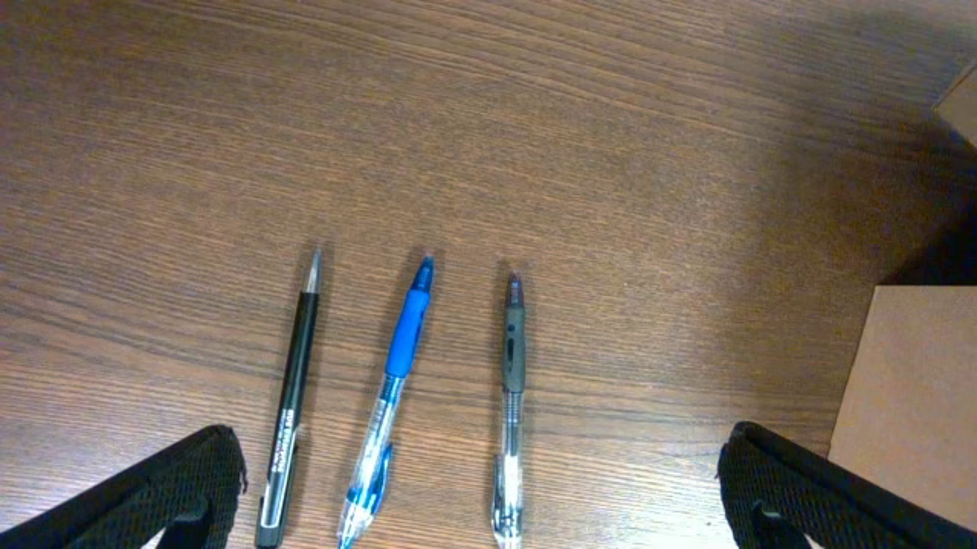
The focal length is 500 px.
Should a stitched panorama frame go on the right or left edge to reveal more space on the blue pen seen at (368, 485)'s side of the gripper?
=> left
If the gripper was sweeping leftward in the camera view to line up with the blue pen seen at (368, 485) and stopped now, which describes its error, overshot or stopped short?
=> stopped short
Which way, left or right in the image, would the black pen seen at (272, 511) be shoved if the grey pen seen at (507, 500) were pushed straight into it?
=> left
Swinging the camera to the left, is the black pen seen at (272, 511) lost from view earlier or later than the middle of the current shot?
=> later
